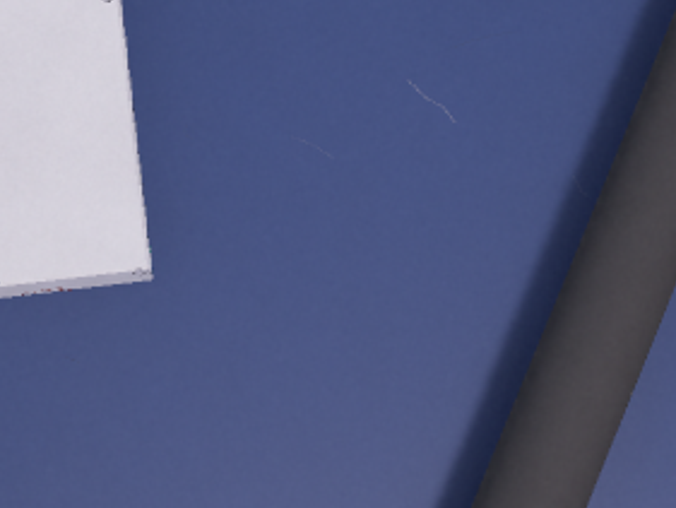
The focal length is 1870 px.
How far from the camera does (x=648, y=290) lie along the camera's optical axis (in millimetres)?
436

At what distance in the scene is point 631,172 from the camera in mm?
441

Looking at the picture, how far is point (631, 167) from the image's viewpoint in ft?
1.449

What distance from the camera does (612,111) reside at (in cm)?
46.4

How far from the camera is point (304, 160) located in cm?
45.7

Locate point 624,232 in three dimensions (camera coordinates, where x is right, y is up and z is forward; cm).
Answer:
(6.7, 0.5, 43.7)

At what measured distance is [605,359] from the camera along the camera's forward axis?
433 millimetres

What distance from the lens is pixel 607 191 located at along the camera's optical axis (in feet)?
1.460

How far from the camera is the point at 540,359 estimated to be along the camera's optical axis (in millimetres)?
439

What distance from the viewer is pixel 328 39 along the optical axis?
0.460 meters
